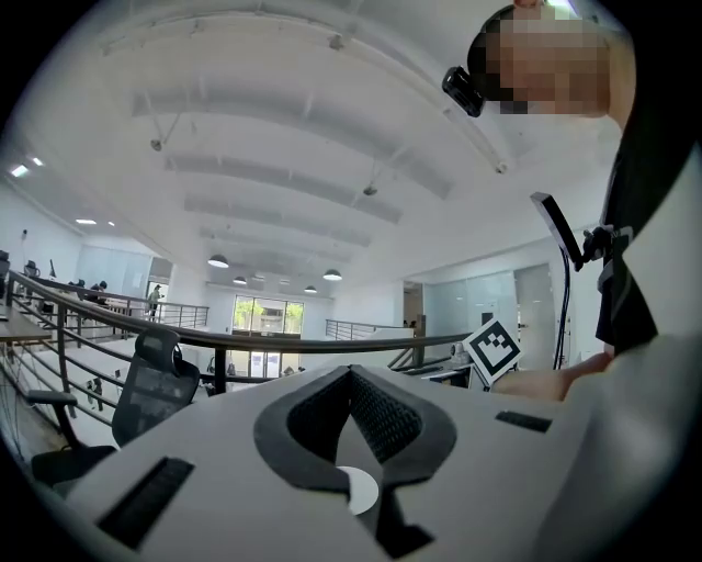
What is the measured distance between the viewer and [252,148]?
212.9cm

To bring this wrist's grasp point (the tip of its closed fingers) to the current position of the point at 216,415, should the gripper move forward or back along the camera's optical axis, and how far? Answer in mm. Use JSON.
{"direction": "back", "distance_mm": 59}

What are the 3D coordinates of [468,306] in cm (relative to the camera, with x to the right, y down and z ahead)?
(317.9, 66.0, 388.5)

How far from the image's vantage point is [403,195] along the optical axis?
3.17 metres

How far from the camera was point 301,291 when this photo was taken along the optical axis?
6.50 metres

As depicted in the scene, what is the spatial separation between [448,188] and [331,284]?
208.39 inches

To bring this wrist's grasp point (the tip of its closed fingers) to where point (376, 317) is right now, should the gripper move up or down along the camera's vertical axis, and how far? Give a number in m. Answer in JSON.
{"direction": "down", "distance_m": 0.974}

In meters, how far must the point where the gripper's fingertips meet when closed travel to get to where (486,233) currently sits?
3.07

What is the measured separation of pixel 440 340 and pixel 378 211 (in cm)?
316.5

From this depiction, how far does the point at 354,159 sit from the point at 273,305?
5.60 metres

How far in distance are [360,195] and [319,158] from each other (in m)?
1.11

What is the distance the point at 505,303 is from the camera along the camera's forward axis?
3.09 metres

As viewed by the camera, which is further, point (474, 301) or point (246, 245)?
point (246, 245)

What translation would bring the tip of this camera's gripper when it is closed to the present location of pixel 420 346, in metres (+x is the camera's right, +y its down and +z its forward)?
(0.554, 0.457, 1.110)

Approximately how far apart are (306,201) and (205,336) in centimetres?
358.5

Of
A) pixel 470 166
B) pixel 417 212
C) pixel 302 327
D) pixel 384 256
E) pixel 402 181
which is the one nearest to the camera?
pixel 470 166

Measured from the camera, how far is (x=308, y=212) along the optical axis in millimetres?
3949

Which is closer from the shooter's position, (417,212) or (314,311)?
(417,212)

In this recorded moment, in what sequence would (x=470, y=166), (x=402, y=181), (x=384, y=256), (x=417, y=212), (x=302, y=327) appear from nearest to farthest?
(x=470, y=166)
(x=402, y=181)
(x=417, y=212)
(x=384, y=256)
(x=302, y=327)

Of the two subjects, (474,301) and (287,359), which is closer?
(474,301)

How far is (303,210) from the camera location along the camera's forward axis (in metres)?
3.87

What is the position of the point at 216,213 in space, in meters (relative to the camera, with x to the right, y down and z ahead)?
(-3.405, -1.759, 3.416)

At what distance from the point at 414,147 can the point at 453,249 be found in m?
1.81

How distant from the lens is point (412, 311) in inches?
197.41

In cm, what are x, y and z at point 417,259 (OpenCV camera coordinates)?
(144.5, -48.5, 341.1)

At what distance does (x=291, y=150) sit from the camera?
2265 mm

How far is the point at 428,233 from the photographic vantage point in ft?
10.41
